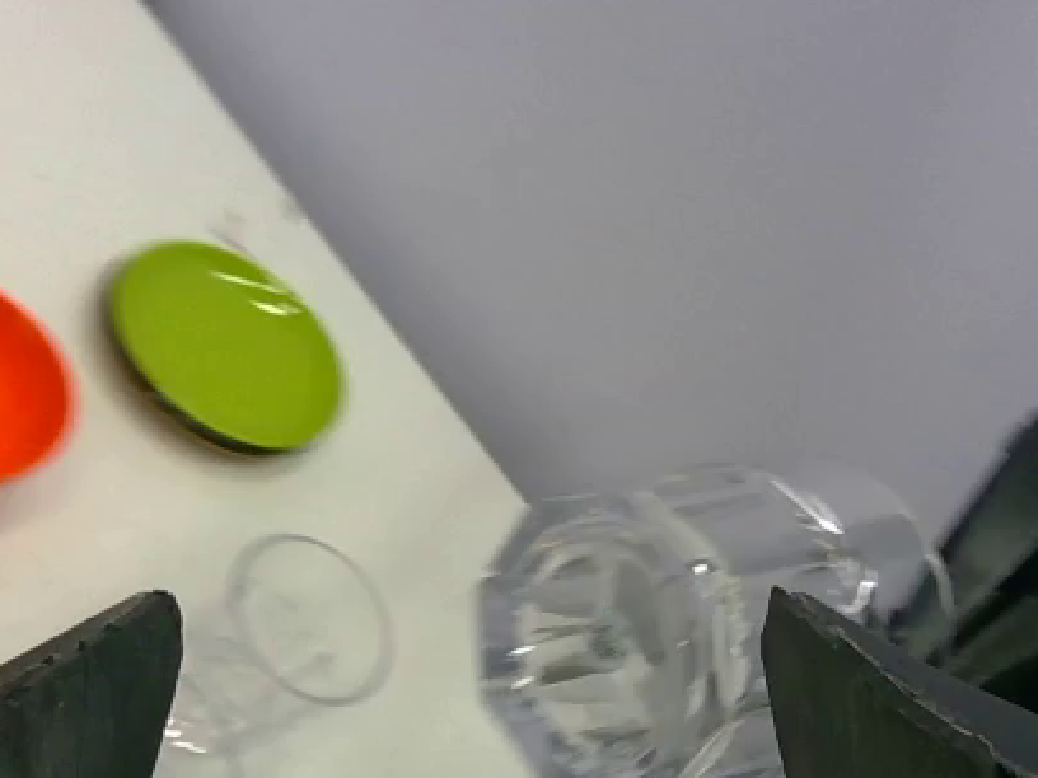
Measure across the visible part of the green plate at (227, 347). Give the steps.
Real size ~ 14.6 cm
Edge pixels: (136, 256), (315, 436)
Size in pixels = sqrt((315 - 136)**2 + (436 - 256)**2) = 254 px
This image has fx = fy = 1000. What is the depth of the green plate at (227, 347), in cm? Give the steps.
Distance = focal length * real size / size in pixels = 1000 * 14.6 / 254 = 57.5 cm
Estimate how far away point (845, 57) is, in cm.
62.4
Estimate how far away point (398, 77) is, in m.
0.748
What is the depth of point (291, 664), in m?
0.530
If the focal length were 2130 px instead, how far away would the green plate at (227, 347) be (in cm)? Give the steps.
Distance = focal length * real size / size in pixels = 2130 * 14.6 / 254 = 122.4 cm
